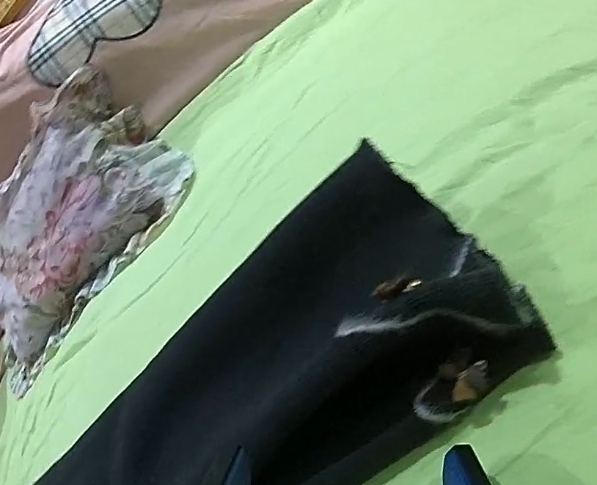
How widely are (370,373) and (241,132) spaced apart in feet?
1.318

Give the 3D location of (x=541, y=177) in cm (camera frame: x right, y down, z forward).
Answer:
(10.0, -3.1, 17.0)

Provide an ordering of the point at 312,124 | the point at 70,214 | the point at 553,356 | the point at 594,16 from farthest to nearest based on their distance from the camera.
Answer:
the point at 70,214 > the point at 312,124 > the point at 594,16 > the point at 553,356

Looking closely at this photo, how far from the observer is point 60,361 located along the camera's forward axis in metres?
0.506

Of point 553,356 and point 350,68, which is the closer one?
point 553,356

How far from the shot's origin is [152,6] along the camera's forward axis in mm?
534

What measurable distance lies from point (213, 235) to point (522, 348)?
1.015 feet

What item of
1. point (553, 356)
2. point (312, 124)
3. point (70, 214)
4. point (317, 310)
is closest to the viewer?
point (553, 356)

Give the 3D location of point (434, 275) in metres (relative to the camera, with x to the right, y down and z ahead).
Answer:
(0.044, 0.010, 0.143)

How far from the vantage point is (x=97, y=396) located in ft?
1.274

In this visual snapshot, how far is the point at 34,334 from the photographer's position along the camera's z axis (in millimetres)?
587

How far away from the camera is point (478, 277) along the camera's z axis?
121 mm

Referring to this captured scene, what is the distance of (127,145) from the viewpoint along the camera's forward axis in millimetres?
567

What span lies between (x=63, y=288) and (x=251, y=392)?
483mm

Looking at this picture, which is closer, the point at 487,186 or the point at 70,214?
the point at 487,186

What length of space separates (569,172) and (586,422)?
0.347 feet

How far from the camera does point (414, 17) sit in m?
0.380

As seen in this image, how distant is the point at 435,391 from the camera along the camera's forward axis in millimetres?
126

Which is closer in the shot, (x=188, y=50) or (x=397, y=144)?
(x=397, y=144)

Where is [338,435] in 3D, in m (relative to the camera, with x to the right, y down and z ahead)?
(0.013, 0.063, 0.139)

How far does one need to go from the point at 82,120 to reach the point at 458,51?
1.559 ft

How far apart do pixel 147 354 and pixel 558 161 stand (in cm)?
33.3

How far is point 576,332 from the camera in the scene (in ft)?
0.381
